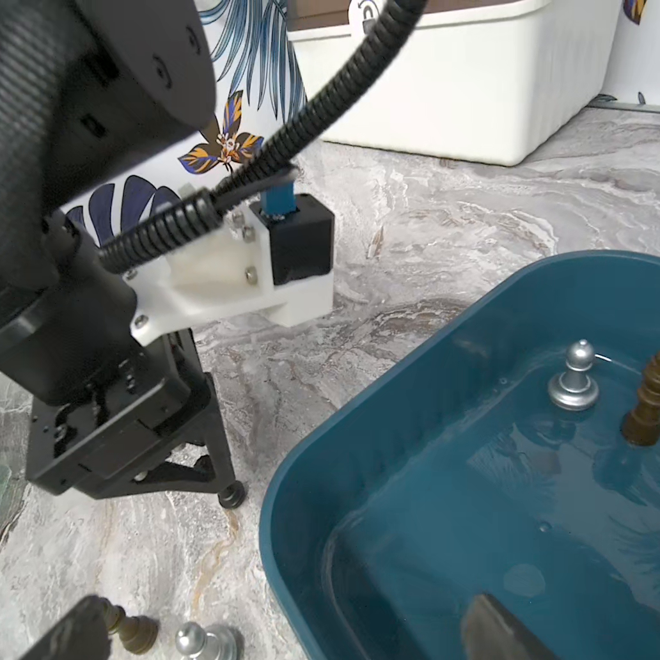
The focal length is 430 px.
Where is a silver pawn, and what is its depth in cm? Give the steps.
Pixel: (570, 387)
Edge pixels: (563, 408), (594, 351)
Span in the image = √((594 - 563)² + (408 - 351)²) = 65 px
True span ≈ 3.4 cm
Depth = focal length × true span / span in the image = 430 × 3.4 / 65 = 22.5 cm
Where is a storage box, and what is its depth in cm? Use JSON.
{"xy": [497, 70], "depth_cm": 39.0}
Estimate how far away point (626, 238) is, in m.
0.33
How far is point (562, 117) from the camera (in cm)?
45.2
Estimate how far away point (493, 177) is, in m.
0.44
